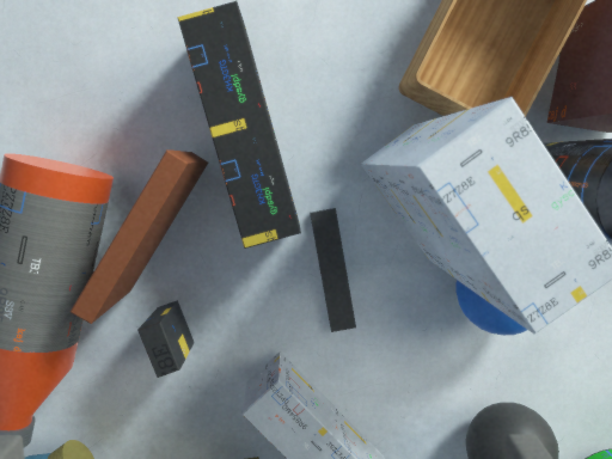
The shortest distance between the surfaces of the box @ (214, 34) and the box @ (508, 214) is 4.8 centimeters.
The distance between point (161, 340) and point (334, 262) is 11.9 centimeters.
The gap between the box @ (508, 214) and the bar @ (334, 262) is 3.0 centimeters.
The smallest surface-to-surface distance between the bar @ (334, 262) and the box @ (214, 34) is 0.8 centimeters.
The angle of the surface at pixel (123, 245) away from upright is 90 deg.
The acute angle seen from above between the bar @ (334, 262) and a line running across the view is 80 deg.
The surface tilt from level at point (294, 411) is 0 deg.
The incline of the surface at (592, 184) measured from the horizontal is 90 deg.
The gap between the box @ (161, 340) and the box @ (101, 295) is 2.0 centimeters.
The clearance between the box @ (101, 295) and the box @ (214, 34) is 1.3 centimeters.
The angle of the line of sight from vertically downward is 7 deg.
